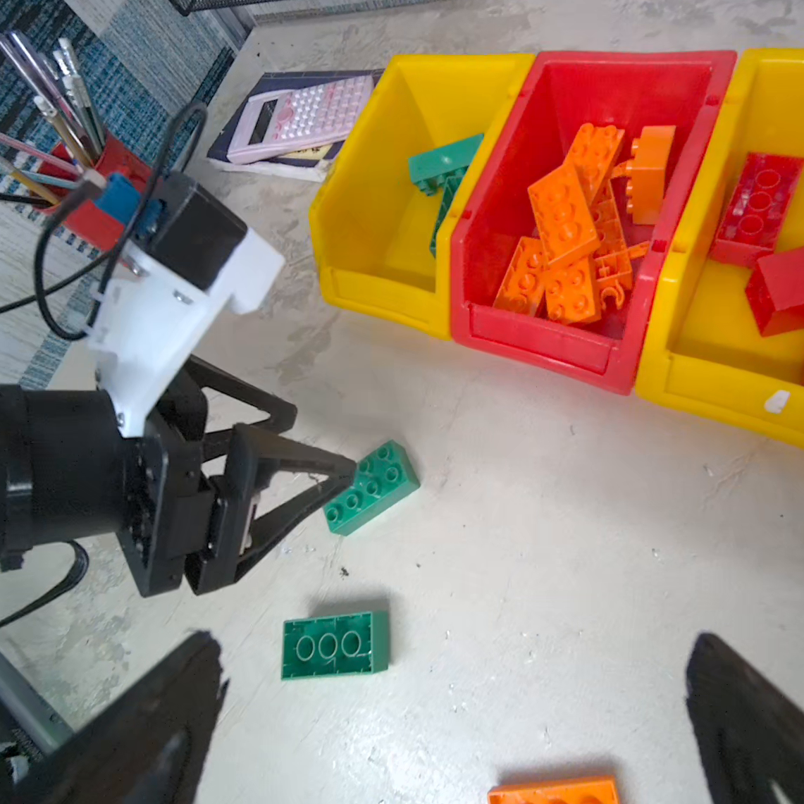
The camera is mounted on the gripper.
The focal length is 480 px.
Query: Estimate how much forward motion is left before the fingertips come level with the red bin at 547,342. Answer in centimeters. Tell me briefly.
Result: Approximately 20.7 cm.
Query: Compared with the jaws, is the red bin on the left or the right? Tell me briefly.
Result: Hmm, right.
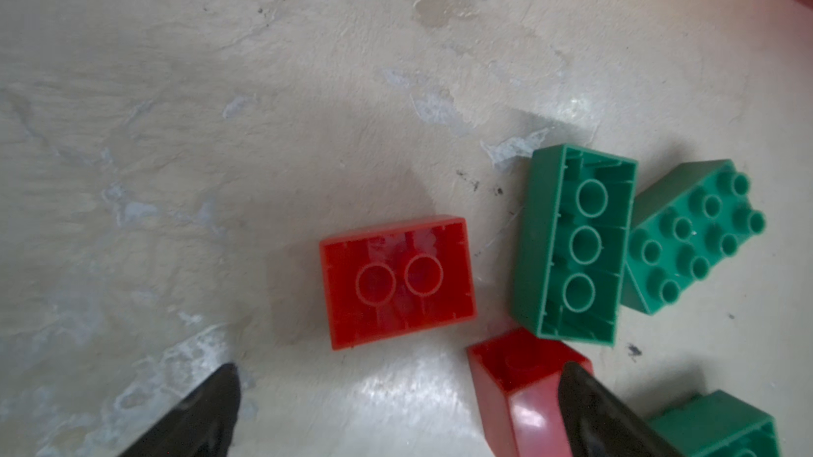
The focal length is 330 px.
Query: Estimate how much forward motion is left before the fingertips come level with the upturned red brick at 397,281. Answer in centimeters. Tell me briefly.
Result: Approximately 2.4 cm.
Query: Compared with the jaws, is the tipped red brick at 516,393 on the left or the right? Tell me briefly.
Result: Hmm, right.
